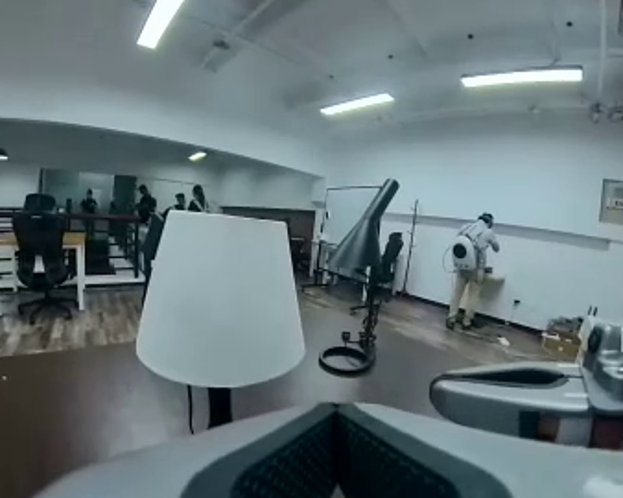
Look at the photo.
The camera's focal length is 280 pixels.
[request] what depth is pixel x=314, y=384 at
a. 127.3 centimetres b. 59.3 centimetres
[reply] b. 59.3 centimetres
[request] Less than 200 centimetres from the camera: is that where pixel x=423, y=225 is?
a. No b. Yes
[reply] a. No
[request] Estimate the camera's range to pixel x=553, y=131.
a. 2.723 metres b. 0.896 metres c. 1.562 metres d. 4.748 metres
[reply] a. 2.723 metres
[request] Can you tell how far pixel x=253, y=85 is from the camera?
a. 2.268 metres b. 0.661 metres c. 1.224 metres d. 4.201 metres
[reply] d. 4.201 metres
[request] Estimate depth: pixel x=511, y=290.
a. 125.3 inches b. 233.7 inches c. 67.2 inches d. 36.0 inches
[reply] a. 125.3 inches
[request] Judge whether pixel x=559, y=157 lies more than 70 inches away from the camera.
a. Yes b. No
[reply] a. Yes
